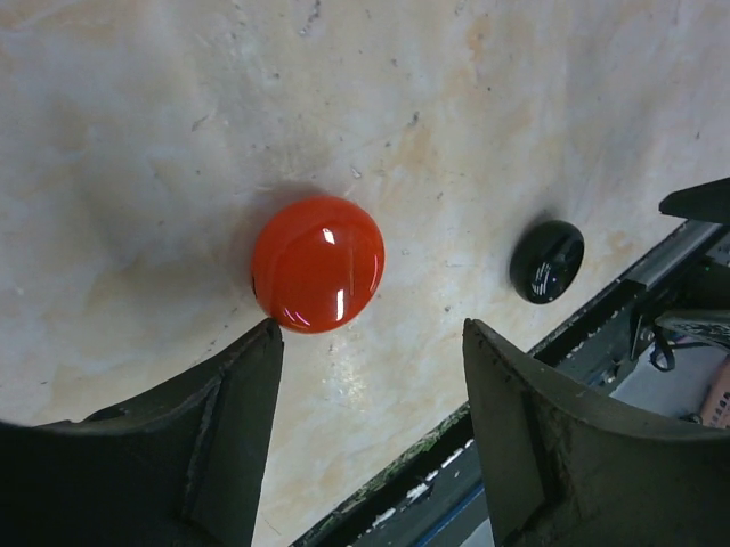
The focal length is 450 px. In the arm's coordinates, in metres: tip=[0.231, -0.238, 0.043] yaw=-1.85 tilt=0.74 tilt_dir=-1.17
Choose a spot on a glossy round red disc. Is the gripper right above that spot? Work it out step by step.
Glossy round red disc: pixel (317, 262)
Spot straight below the gripper: (351, 314)
Gap right in the picture ≈ -0.012 m
Gap up in the picture ≈ 0.025 m
Picture right, in the arm's axes = (cos(yaw), sin(yaw)) = (cos(-1.85), sin(-1.85)) = (-0.276, -0.961)
Picture up, in the arm's axes = (-sin(yaw), cos(yaw)) = (0.961, -0.276)
Move = gap right × picture right + gap up × picture up = -0.012 × (-0.276, -0.961) + 0.025 × (0.961, -0.276) = (0.027, 0.005) m
Target = tip + move = (0.231, -0.238) + (0.027, 0.005) = (0.258, -0.233) m
Distance to move = √(0.027² + 0.005²) = 0.027 m
Lined up (within 0.02 m)? 0.027 ≥ 0.02, so no
